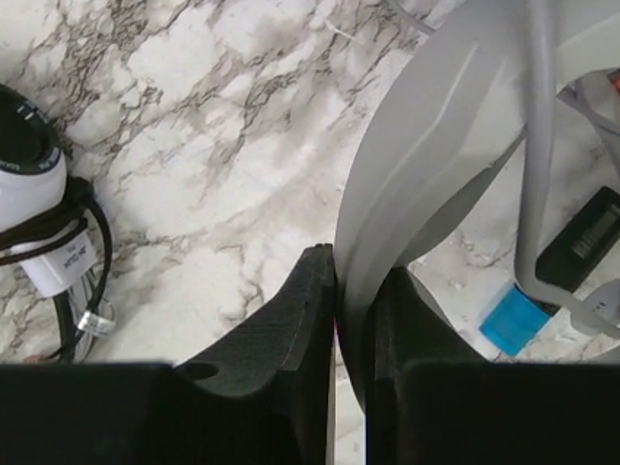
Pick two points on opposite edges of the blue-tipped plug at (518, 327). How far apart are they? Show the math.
Real span: about 2.7 cm
Endpoints: (495, 306), (532, 339)
Apparent span = sqrt((532 - 495)^2 + (339 - 306)^2) = 50 px
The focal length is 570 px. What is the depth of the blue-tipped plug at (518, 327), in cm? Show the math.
Depth = focal length * real span / apparent span = 570 * 2.7 / 50 = 30.8 cm
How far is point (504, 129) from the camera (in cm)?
9.2
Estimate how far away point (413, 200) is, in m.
0.10
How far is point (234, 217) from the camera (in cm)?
34.5
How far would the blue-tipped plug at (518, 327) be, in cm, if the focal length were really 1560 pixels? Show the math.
Depth = focal length * real span / apparent span = 1560 * 2.7 / 50 = 84.2 cm
